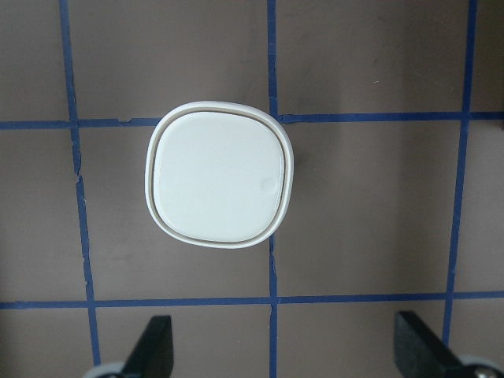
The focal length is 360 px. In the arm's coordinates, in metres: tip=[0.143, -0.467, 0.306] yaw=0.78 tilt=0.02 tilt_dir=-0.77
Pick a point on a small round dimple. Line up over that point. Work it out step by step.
Small round dimple: at (269, 183)
Going straight down, the gripper lands at: (267, 232)
Gap right in the image ≈ 0.003 m
Gap up in the image ≈ 0.045 m
Image right, in the arm's axes = (cos(yaw), sin(yaw)) = (cos(0.78), sin(0.78)) = (0.711, 0.703)
Image up, in the arm's axes = (-sin(yaw), cos(yaw)) = (-0.703, 0.711)
Move = gap right * image right + gap up * image up = 0.003 * (0.711, 0.703) + 0.045 * (-0.703, 0.711) = (-0.030, 0.034) m
New position = tip + move = (0.143, -0.467) + (-0.030, 0.034) = (0.113, -0.433) m
Distance to move = sqrt((-0.030)^2 + 0.034^2) = 0.045 m
Lined up already (within 0.02 m)? 0.045 >= 0.02, so no
